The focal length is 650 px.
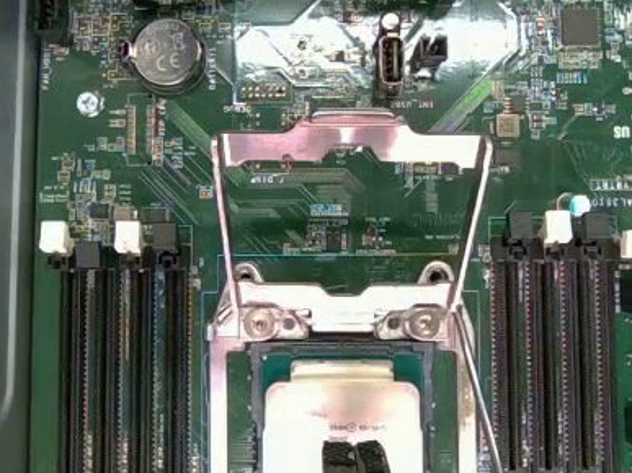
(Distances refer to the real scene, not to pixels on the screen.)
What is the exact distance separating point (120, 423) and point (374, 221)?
9.3 cm

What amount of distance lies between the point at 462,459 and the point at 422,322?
4.0cm

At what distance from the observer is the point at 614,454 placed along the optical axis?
0.596 ft

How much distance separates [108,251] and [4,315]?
34 mm

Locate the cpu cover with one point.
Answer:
[350, 137]

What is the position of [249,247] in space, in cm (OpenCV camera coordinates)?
(-1.9, 0.3, 18.8)

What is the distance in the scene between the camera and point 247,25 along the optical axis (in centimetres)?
18.9

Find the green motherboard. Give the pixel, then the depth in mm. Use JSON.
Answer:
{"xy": [554, 121], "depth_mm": 187}

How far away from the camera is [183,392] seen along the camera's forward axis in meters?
0.186

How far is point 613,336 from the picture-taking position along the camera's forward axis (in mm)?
181

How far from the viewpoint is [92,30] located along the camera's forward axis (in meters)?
0.190

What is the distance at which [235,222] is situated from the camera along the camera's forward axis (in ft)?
0.617

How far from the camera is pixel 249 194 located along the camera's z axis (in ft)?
0.618

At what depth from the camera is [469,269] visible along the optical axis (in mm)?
185

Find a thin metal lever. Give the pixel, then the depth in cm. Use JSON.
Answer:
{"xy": [484, 421], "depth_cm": 18.4}

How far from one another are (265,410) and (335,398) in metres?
0.020

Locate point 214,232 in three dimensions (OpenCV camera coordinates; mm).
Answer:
(-29, -1, 188)
